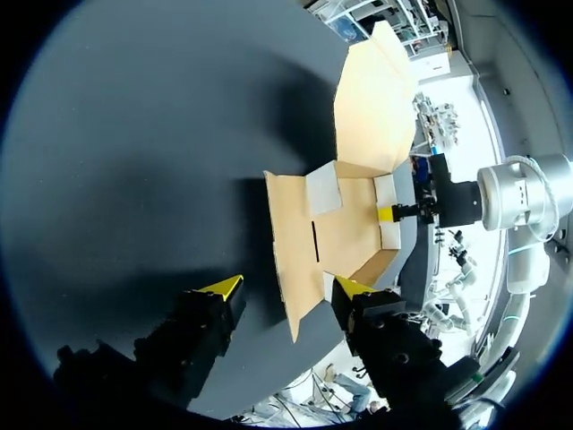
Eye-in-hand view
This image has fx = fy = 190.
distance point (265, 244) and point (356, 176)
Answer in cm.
16.8cm
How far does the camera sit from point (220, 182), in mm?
133mm
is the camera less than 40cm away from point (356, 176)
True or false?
True
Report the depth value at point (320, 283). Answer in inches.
7.6in
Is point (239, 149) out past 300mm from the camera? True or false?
False
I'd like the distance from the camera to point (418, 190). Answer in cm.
315.0cm
